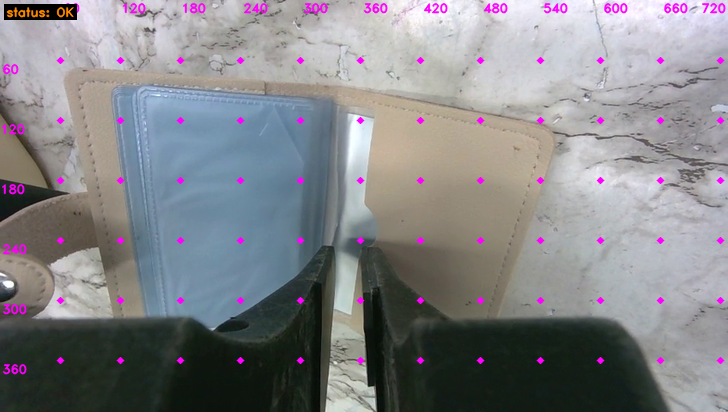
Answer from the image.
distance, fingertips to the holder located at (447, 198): 1.8 in
